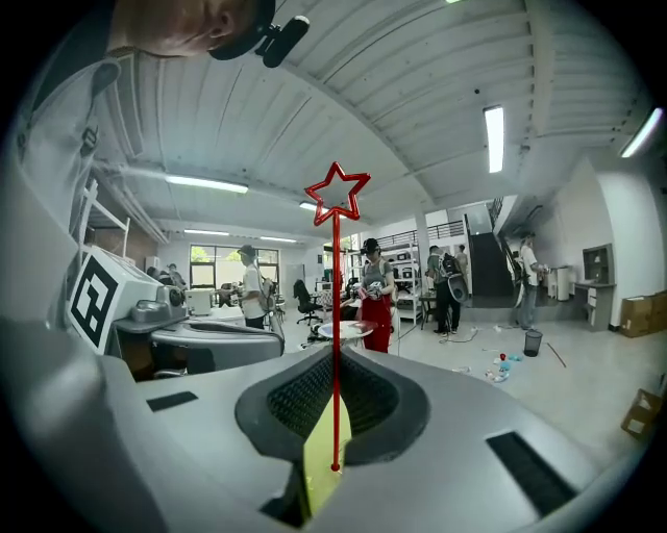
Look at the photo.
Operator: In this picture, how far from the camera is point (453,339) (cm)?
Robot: Approximately 217.0 centimeters
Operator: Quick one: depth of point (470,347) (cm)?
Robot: Approximately 179.6 centimeters
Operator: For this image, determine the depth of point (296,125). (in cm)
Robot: Approximately 148.9 centimeters
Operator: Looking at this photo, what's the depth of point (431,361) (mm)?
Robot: Approximately 1716 millimeters
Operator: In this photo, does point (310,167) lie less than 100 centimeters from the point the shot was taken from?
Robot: Nope
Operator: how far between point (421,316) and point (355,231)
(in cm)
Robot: Approximately 327.9 centimeters
